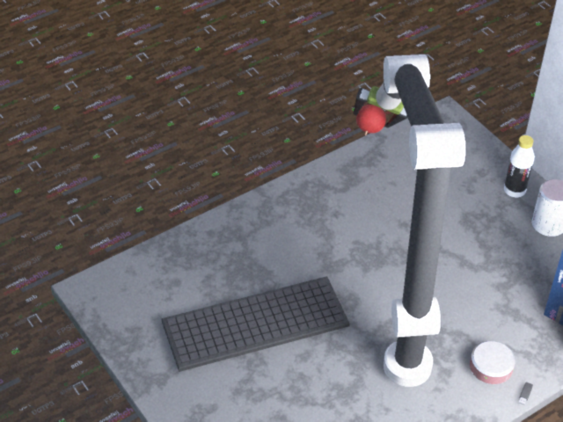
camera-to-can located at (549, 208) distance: 8 feet
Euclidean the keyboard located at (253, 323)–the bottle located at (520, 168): 2 feet
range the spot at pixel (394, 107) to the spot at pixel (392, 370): 2 feet
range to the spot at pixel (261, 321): 8 feet
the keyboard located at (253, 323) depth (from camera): 8 feet
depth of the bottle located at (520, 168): 9 feet
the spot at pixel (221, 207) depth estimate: 9 feet
